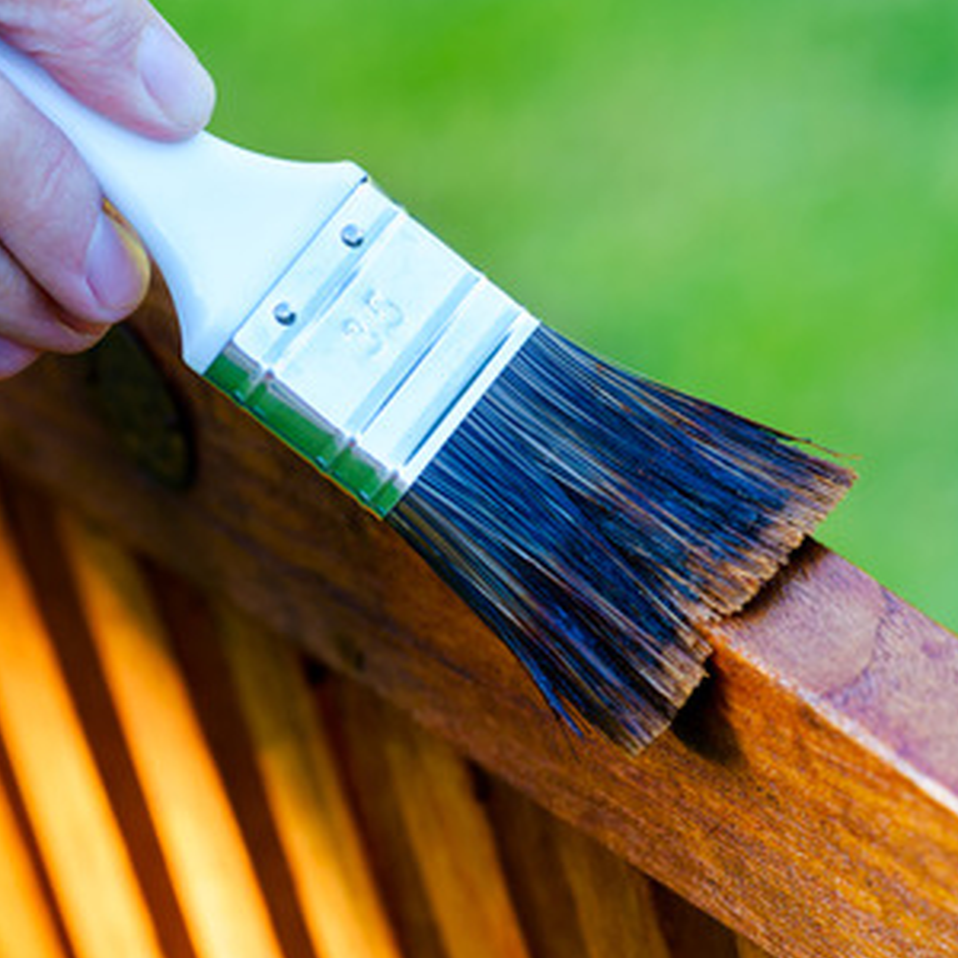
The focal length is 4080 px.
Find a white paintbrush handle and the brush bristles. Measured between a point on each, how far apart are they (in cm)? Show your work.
White paintbrush handle: at (190, 202), depth ≈ 56.2 cm
Brush bristles: at (611, 528), depth ≈ 54.9 cm
Difference in the image plane ≈ 7.4 cm
Depth difference = 56.2 − 54.9 = 1.3 cm
Straight-line distance = √(difference in the image plane² + depth difference²) = √(7.4² + 1.3²) = 7.5 cm
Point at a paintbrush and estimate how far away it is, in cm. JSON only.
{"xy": [464, 416], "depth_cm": 54.9}
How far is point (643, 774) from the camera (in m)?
0.561
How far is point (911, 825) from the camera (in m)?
0.506
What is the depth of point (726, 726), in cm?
53.7
